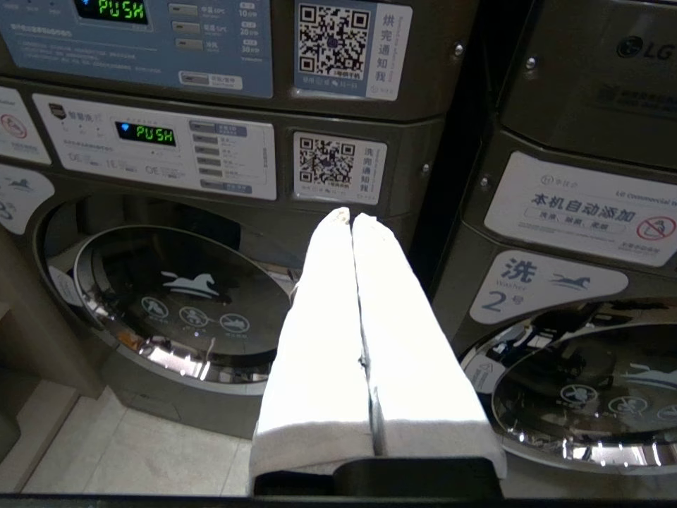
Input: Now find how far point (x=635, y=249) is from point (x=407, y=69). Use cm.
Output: About 31.6 cm apart.
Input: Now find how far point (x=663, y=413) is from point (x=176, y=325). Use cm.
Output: About 82.9 cm apart.
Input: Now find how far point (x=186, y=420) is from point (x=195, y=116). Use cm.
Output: About 95.3 cm apart.
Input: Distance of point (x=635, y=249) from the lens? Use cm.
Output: Close to 51.5 cm.
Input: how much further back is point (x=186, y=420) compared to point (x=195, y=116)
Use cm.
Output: Something like 71.3 cm.
